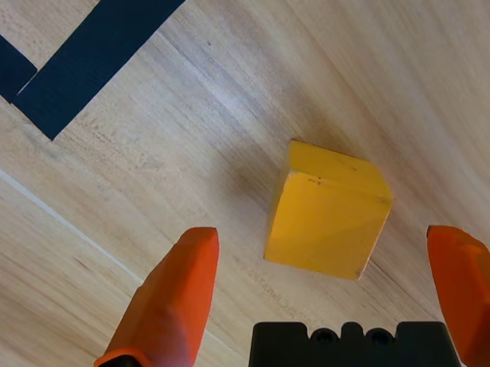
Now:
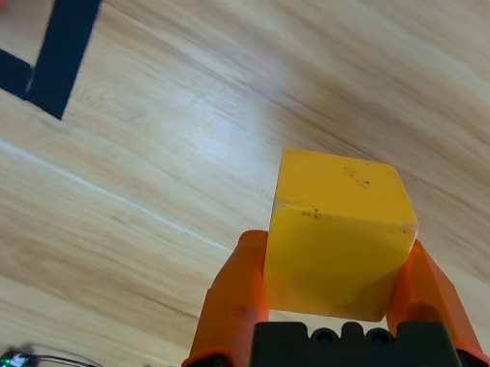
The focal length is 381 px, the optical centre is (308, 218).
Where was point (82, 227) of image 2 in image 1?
[35, 261]
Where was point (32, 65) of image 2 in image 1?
[37, 67]
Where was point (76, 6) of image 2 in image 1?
[122, 23]
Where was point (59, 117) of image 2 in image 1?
[50, 137]
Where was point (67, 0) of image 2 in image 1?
[112, 12]
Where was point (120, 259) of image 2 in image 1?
[70, 307]
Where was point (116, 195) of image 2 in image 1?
[92, 240]
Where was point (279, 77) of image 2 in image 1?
hidden
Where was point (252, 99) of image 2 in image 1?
hidden
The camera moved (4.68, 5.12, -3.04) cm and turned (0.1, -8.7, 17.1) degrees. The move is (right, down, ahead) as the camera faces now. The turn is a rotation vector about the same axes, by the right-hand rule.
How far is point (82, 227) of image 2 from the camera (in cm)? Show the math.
In image 1: (35, 261)
Lens distortion: small
Without the rotation = (35, 261) rotated by (-0.1, 8.7, -17.1) degrees = (136, 322)
Parallax in y = 322 - 227 = 95 px
Pixels from centre = 322 - 218 = 104 px
Depth = (focal length * move down - pixels from centre * move ahead) / parallax = (381 * 5.12 - 104 * (-3.04)) / 95 = (1950.72 - (-316.16)) / 95 = 2266.88 / 95 = 23.9 cm
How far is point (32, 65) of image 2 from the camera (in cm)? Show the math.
In image 1: (37, 67)
Lens distortion: too large to triangulate
Depth ≈ 19.6 cm
